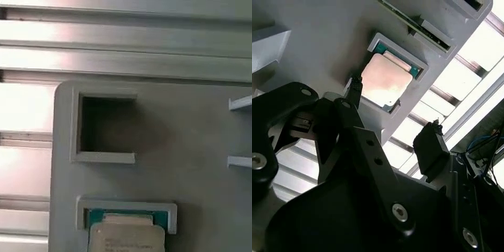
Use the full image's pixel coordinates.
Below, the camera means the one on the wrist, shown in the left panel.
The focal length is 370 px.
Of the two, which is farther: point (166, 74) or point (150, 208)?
point (166, 74)

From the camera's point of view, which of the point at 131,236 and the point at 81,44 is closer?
the point at 131,236

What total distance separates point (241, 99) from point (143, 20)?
0.262 feet

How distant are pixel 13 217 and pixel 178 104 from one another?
12.5 centimetres

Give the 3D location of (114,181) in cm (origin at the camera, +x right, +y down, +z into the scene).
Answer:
(-0.7, 3.4, 22.4)

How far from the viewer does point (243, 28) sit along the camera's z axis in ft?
0.792

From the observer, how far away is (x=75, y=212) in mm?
221

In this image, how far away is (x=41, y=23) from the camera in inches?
9.14

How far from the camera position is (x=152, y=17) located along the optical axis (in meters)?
0.237

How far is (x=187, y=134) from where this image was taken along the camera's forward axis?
228mm

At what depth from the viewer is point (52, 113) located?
0.230 metres

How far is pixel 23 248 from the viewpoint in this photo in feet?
0.740

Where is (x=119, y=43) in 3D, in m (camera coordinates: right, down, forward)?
(-0.005, -0.053, 0.235)

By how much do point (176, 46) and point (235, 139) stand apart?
69 millimetres

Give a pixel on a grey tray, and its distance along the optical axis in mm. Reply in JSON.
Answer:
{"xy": [222, 210], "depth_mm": 228}

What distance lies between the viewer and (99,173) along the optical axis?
223 millimetres

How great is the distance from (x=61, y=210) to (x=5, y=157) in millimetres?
49
